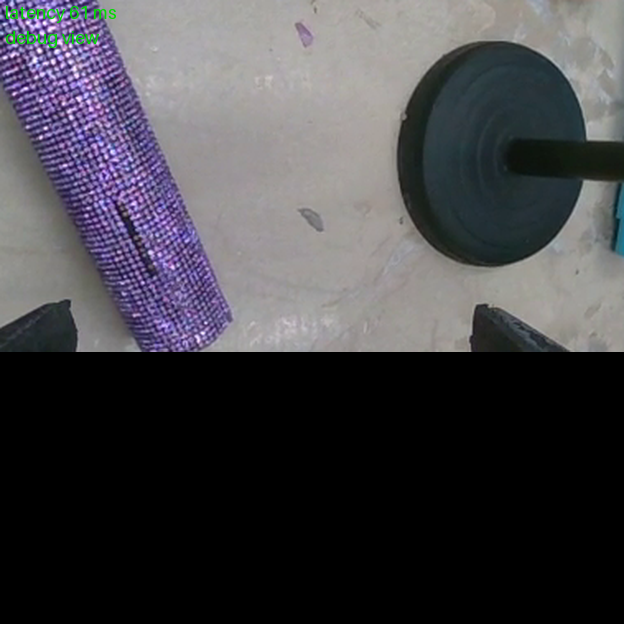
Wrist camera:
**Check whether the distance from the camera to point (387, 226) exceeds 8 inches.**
Yes

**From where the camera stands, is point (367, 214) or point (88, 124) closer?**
Point (88, 124)

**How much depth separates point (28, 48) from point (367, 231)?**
4.2 inches

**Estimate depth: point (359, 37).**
12.4 inches

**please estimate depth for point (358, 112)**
12.5 inches

